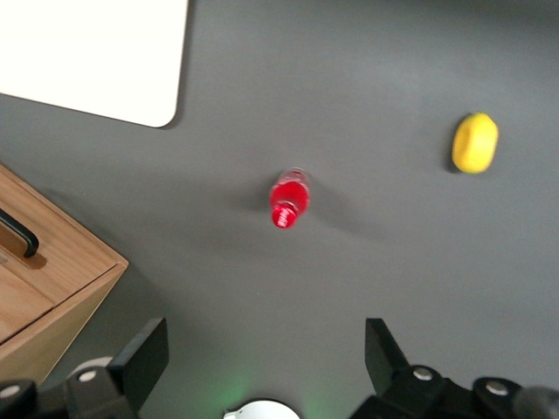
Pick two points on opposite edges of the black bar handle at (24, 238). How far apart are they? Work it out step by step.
True size ≈ 6.7 cm
Edges: (8, 214), (34, 253)
Size in the image = √((34 - 8)² + (253 - 214)²) = 47 px
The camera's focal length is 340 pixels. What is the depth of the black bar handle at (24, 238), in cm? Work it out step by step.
Depth = focal length × true size / size in the image = 340 × 6.7 / 47 = 48.5 cm
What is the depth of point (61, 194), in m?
0.602
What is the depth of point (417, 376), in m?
0.093
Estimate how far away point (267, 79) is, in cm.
51.7
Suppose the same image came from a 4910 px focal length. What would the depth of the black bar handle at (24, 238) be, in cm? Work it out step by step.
Depth = focal length × true size / size in the image = 4910 × 6.7 / 47 = 699.9 cm
